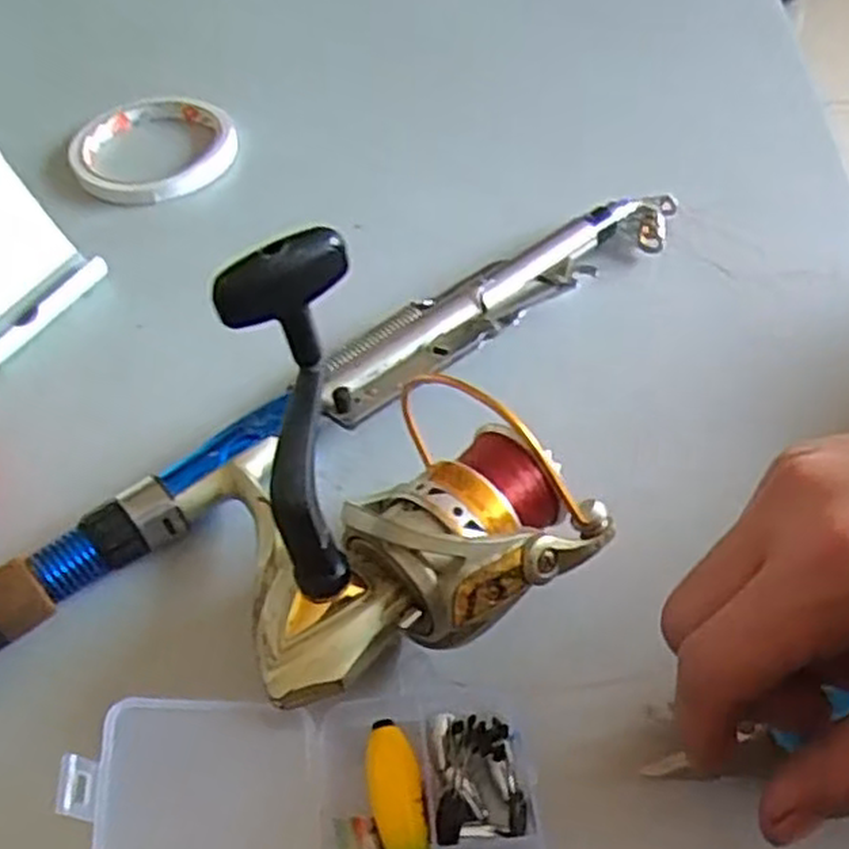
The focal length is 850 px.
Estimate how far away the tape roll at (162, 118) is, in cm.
47.0
